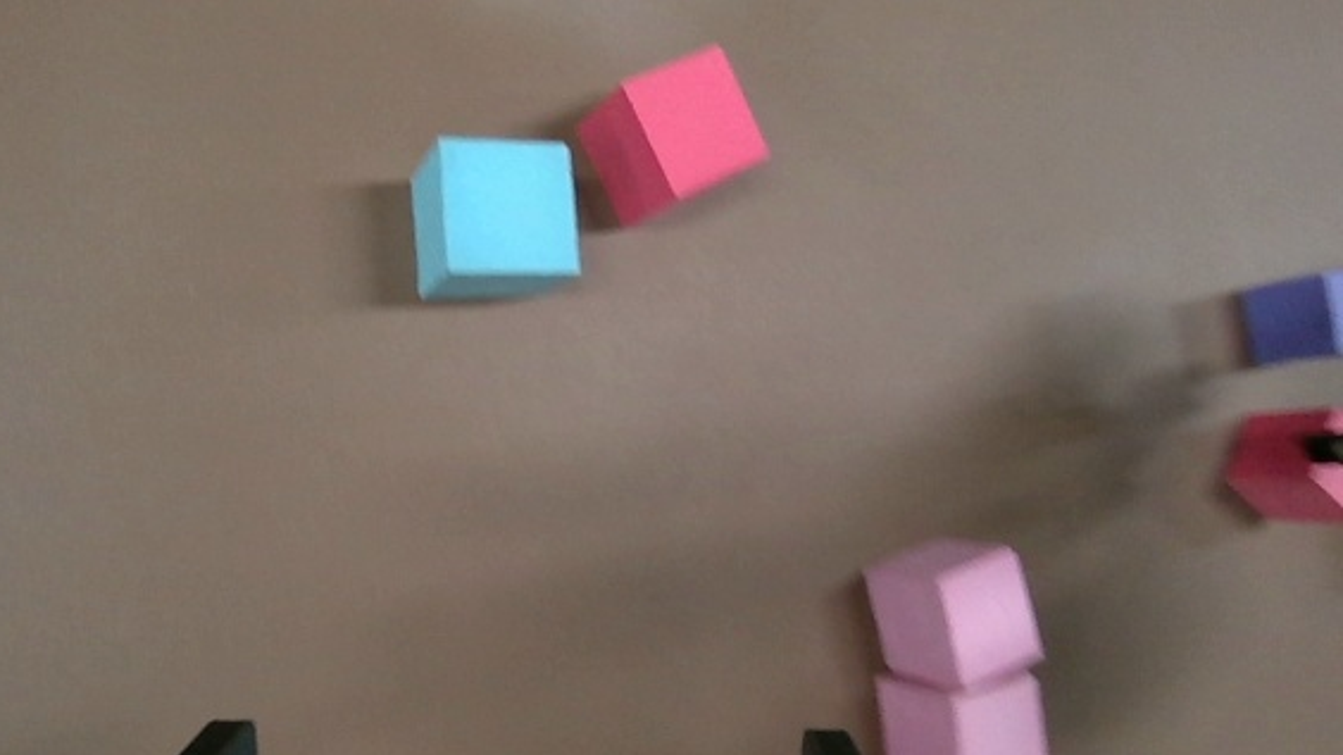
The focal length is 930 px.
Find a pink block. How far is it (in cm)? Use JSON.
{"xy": [672, 132], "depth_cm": 44.1}
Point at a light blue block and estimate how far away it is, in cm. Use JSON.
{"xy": [494, 201], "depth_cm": 40.5}
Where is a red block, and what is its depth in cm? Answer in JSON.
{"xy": [1272, 470], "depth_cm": 65.1}
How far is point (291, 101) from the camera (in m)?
0.431
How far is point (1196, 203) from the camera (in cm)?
67.8
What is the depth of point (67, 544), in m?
0.386
